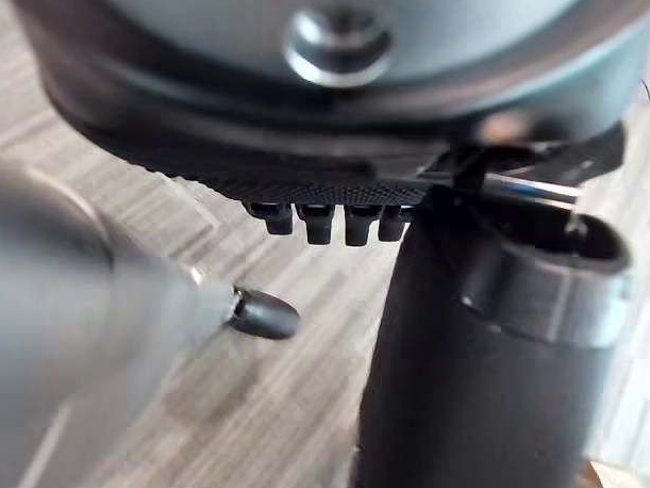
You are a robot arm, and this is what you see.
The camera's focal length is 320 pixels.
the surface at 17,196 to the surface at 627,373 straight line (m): 1.14
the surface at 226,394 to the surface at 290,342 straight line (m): 0.13
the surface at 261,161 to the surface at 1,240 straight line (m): 0.12
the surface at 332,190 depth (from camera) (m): 0.08
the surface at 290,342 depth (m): 0.57
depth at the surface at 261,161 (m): 0.06
